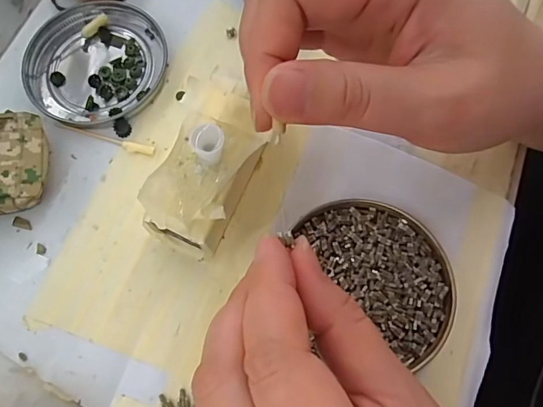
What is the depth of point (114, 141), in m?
0.240
